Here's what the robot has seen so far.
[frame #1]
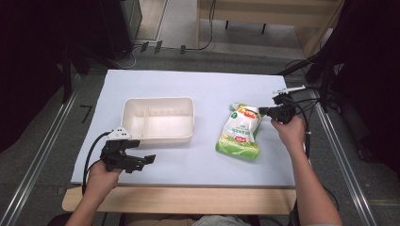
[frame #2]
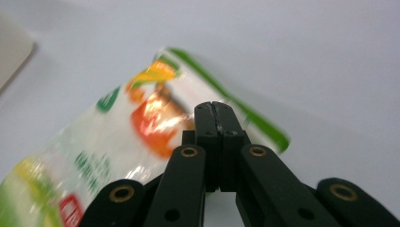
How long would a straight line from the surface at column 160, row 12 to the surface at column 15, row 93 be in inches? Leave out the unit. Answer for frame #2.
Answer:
7.4
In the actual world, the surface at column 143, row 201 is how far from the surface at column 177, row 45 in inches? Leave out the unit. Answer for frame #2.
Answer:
7.1
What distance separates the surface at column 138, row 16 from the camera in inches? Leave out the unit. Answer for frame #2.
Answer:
9.5
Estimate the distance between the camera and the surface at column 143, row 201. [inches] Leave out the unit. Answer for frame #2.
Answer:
2.2
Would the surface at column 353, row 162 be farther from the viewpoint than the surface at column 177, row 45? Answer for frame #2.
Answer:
no
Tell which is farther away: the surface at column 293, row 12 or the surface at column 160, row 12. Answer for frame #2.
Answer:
surface at column 160, row 12
